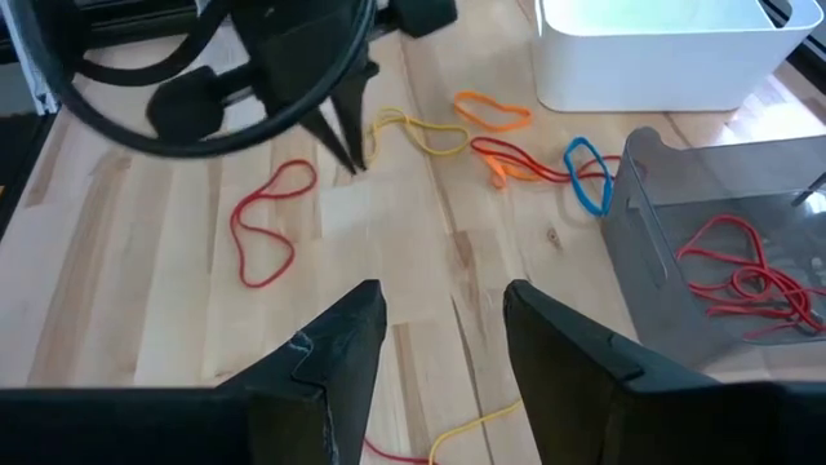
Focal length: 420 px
Operator: What is the separation between the fingertips and the white rectangular plastic basket at (635,56) (inches)? Roughly is fine.
Robot: About 12 in from the white rectangular plastic basket at (635,56).
